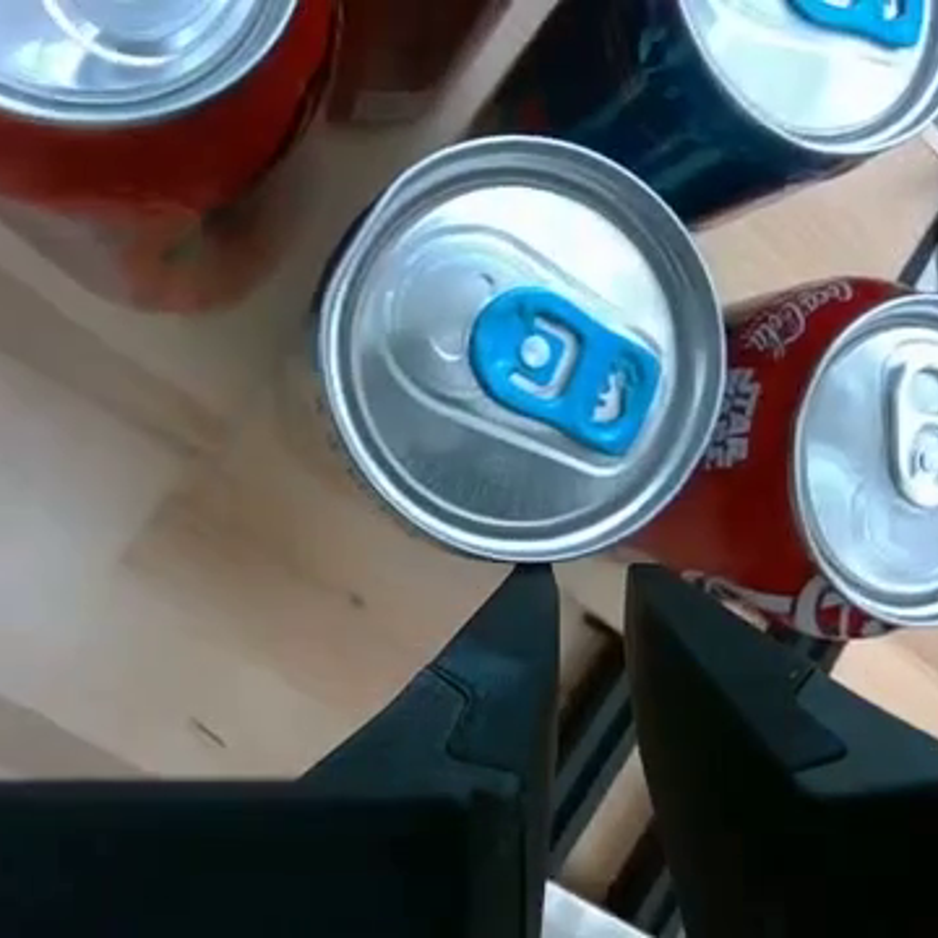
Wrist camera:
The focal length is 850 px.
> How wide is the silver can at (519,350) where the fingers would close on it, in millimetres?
roughly 50 mm
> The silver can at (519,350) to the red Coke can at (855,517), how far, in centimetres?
That's roughly 6.6 cm.
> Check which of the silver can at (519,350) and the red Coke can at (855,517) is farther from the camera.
It would be the red Coke can.
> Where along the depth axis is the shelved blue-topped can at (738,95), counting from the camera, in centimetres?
I'd estimate 11.0 cm.
